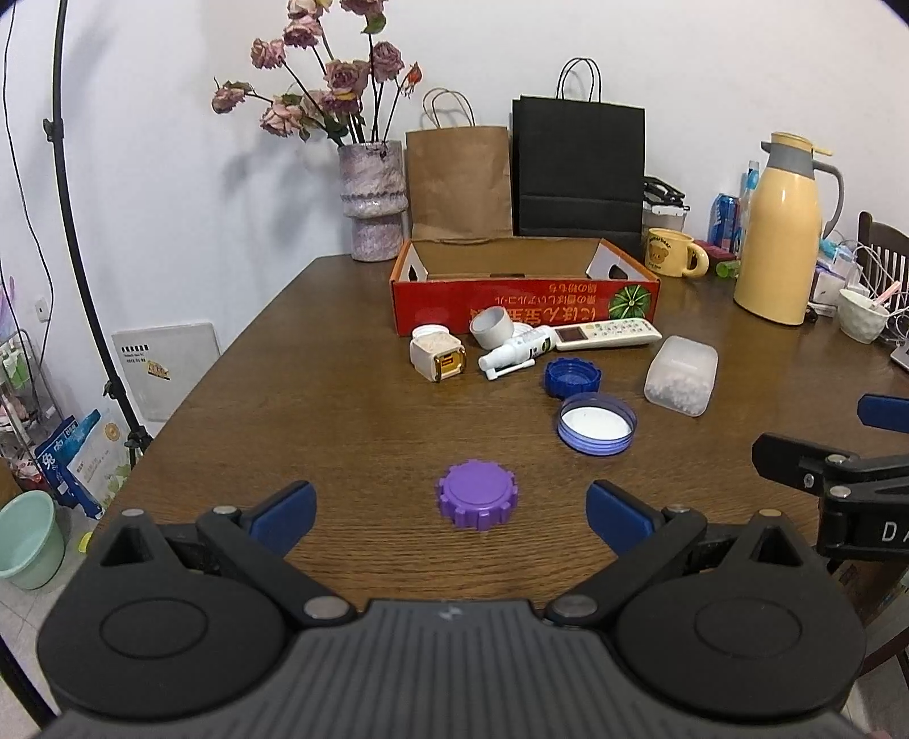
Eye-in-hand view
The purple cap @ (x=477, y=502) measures 5.2 cm across.
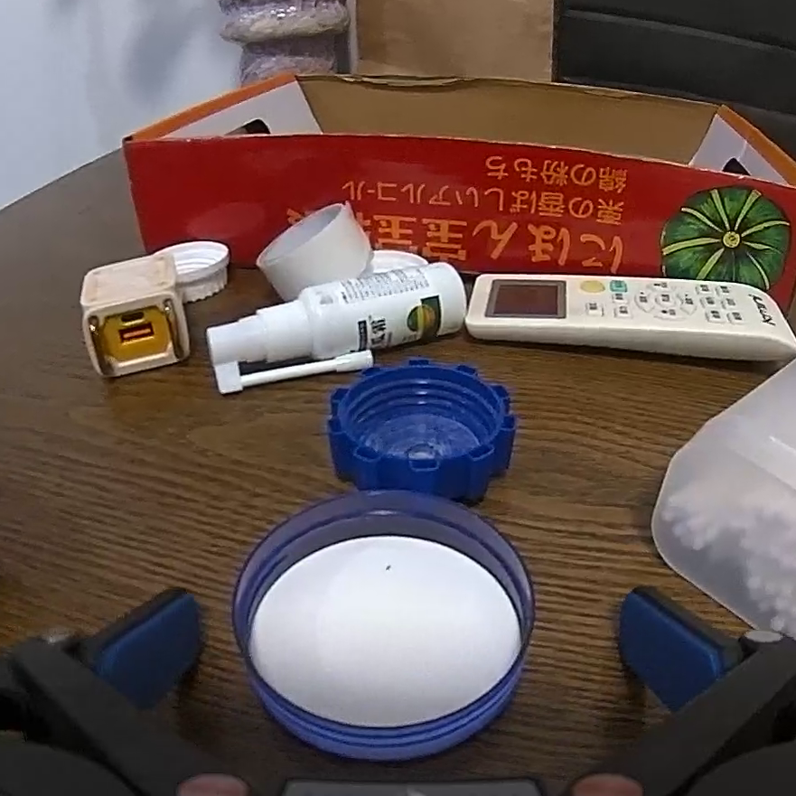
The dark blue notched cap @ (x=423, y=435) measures 5.2 cm across.
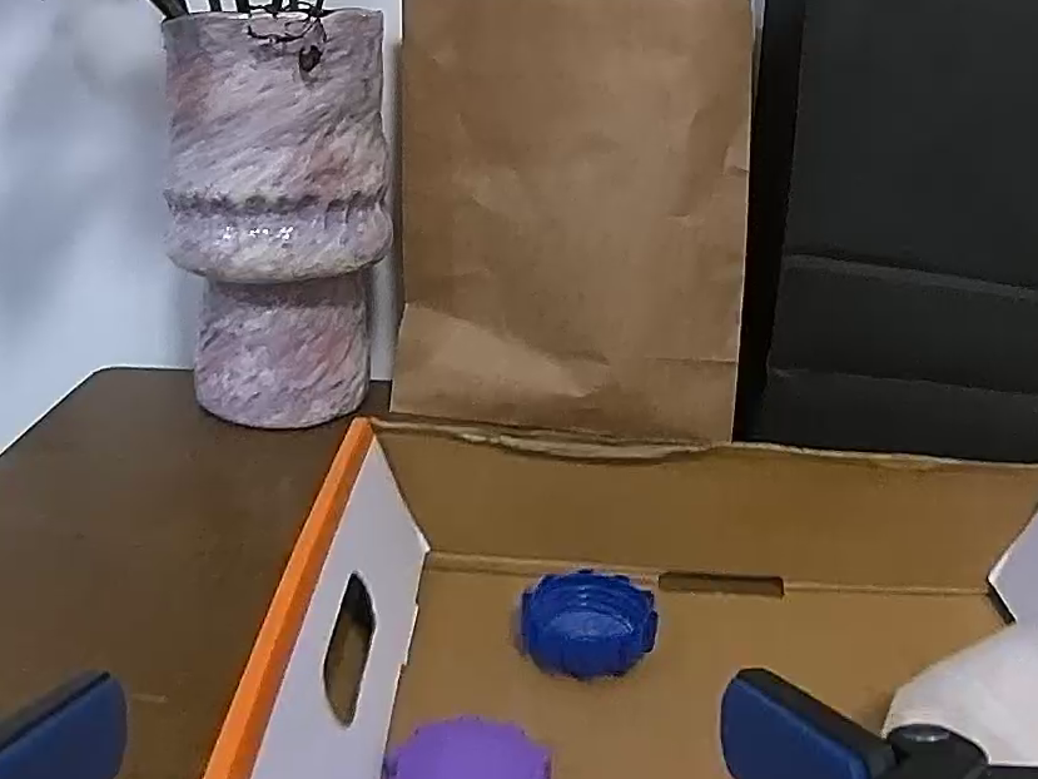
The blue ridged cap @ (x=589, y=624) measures 5.3 cm across.
